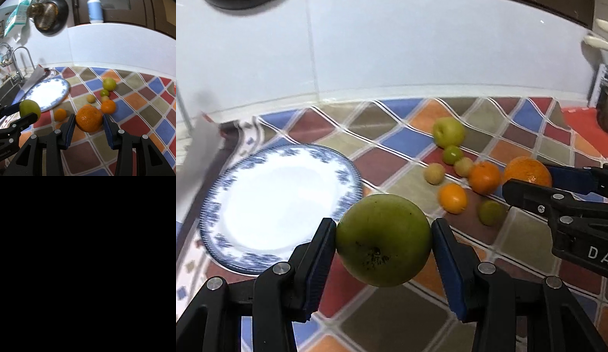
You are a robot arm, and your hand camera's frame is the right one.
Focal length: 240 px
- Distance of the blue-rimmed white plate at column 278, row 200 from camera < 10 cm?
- no
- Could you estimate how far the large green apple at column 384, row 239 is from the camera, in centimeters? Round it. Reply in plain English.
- Around 10 cm.
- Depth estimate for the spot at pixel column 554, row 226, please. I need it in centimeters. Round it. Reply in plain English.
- That's 10 cm.
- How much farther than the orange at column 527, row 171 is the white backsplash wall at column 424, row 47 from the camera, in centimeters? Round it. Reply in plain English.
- Roughly 21 cm.
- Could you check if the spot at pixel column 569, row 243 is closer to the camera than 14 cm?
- yes
